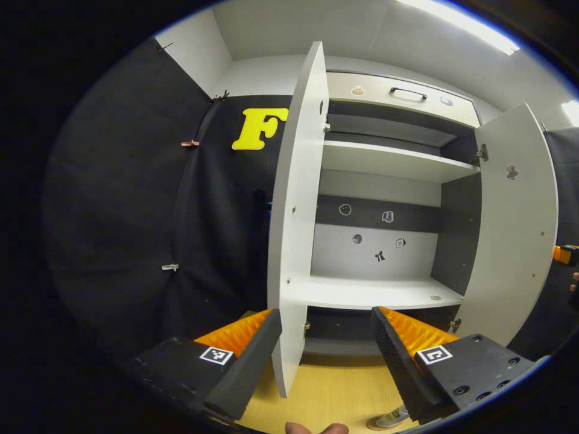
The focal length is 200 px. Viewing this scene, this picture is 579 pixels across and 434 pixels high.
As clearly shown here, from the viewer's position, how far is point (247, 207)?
95.8 centimetres

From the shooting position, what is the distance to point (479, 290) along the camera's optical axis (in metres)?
0.278

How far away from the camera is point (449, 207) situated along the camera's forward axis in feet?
1.755

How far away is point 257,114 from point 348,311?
4.042 feet

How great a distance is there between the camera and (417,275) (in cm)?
62.5

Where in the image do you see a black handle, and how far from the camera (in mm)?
(408,91), 374 mm

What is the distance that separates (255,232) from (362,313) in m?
0.655

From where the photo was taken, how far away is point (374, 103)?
410mm

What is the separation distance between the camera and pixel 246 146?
96.3 centimetres

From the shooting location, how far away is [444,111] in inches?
13.65

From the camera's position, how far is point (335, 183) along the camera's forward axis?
706mm

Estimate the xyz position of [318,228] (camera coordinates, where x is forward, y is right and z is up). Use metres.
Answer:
(0.718, 0.107, -0.048)

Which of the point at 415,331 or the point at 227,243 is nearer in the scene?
the point at 415,331

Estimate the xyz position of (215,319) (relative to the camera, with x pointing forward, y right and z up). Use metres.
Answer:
(0.945, -0.476, -0.680)

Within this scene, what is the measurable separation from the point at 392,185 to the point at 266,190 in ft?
1.935

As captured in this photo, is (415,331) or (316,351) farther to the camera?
(316,351)

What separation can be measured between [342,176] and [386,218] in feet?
0.828

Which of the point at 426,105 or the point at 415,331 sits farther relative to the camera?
the point at 426,105
